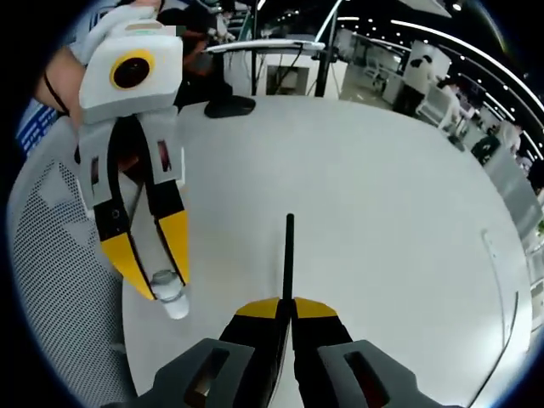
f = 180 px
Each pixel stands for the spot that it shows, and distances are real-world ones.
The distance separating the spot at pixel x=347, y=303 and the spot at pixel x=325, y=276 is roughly 3.2 cm.
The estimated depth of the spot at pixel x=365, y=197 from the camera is 20.3 cm.
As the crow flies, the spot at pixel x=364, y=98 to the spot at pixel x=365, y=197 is 347.4 cm.
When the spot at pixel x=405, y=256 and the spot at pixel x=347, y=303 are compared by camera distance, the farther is the spot at pixel x=405, y=256.
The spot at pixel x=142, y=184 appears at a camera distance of 20.2 cm.
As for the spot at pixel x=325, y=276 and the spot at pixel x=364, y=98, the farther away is the spot at pixel x=364, y=98.
